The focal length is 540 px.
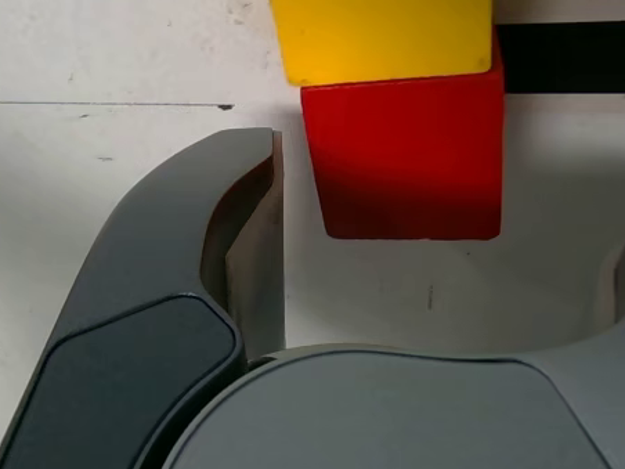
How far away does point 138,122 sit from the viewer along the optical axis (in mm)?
174

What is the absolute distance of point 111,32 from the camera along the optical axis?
15.5 centimetres

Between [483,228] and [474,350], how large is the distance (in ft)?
0.317

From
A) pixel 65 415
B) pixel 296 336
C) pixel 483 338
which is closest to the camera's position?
pixel 65 415

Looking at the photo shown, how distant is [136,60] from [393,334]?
136 millimetres

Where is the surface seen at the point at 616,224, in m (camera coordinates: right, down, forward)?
(0.088, -0.003, 0.166)

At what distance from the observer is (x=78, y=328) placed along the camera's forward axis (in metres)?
0.072

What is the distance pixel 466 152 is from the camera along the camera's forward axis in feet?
0.381

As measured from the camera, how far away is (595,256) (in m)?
0.173

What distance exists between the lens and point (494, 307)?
195mm

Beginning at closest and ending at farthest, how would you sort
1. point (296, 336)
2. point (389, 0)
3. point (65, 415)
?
point (65, 415), point (389, 0), point (296, 336)

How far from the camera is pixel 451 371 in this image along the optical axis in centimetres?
6.3

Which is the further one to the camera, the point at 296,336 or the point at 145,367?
the point at 296,336

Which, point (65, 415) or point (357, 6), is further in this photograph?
point (357, 6)

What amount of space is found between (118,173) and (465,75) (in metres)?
0.130

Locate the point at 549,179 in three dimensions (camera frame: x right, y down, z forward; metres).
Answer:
(0.068, -0.016, 0.160)

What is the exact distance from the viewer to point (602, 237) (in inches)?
6.65

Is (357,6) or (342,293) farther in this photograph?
(342,293)

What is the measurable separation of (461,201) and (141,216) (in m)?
0.071

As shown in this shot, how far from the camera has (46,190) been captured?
20.2 cm

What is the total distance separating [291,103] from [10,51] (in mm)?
95

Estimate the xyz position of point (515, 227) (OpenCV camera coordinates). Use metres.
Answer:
(0.062, -0.002, 0.173)

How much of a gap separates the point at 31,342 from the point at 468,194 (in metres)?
0.244
